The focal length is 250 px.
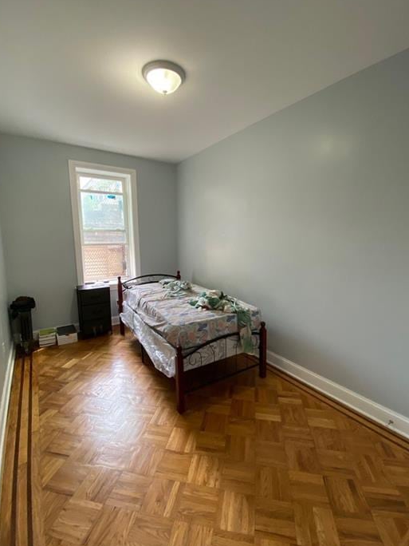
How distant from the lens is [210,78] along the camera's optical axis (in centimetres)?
202

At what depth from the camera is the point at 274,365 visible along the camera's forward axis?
9.13 ft

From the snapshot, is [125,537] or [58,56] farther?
[58,56]

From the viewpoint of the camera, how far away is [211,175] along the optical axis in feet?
11.7

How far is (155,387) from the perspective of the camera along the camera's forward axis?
241 centimetres

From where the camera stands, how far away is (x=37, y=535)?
4.01 ft

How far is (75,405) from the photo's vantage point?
2155 millimetres

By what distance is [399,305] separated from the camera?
182 cm

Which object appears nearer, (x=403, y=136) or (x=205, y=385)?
(x=403, y=136)

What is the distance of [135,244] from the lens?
13.8 ft

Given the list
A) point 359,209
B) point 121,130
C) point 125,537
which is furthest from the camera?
point 121,130

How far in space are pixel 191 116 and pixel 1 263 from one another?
270 cm

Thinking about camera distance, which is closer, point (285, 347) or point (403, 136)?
point (403, 136)

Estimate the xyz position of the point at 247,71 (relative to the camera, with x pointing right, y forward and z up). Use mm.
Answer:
(332, 1950, 1549)

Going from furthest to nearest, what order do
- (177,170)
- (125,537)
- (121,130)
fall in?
(177,170) → (121,130) → (125,537)

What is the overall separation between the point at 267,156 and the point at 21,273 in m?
3.40

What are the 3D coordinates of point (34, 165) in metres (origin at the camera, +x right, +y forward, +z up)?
(-2.22, 3.32, 1.40)

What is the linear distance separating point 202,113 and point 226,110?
10.1 inches

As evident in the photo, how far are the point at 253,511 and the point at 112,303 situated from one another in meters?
3.35

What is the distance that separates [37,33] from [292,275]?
2646 millimetres

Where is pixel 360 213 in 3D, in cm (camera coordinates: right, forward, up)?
(124, 199, 47)

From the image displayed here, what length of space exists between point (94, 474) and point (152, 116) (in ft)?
10.1

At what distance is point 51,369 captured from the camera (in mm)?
2719
